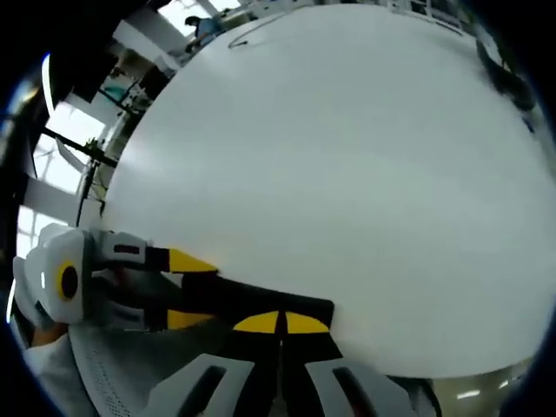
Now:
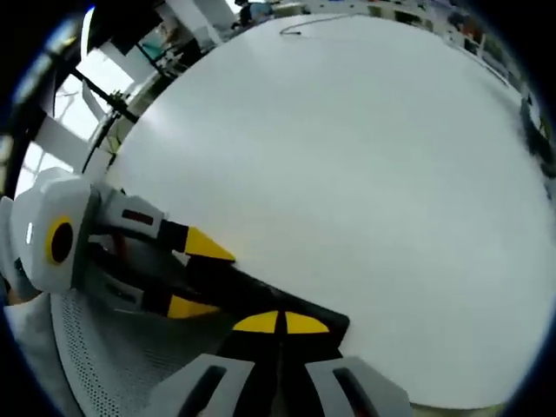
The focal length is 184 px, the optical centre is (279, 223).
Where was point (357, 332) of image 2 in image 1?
[345, 315]
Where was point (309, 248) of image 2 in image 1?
[282, 243]
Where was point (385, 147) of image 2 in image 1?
[338, 129]
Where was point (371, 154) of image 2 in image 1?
[325, 139]
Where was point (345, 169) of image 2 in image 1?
[302, 161]
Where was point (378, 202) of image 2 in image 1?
[340, 184]
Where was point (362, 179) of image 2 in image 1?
[320, 166]
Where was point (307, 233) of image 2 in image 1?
[278, 230]
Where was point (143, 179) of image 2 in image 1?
[132, 215]
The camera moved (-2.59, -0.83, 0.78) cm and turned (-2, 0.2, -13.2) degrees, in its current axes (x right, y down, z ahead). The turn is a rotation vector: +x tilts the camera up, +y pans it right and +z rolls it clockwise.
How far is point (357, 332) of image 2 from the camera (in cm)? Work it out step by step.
Match in image 1: (345, 315)
Lens distortion: too large to triangulate
Depth by eye ≈ 11.6 cm
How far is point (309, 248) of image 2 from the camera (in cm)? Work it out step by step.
Match in image 1: (282, 243)
Lens distortion: small
Without the rotation = (282, 243) rotated by (2, -0.2, 13.2) degrees = (277, 237)
Parallax in x = 277 - 309 = -32 px
Pixels from centre = 277 - 279 = -2 px
Depth = (focal length × move right - pixels from centre × move ahead) / parallax = (184 × (-2.59) - (-2) × 0.78) / (-32) = (-476.56 - (-1.56)) / (-32) = -475 / (-32) = 14.8 cm
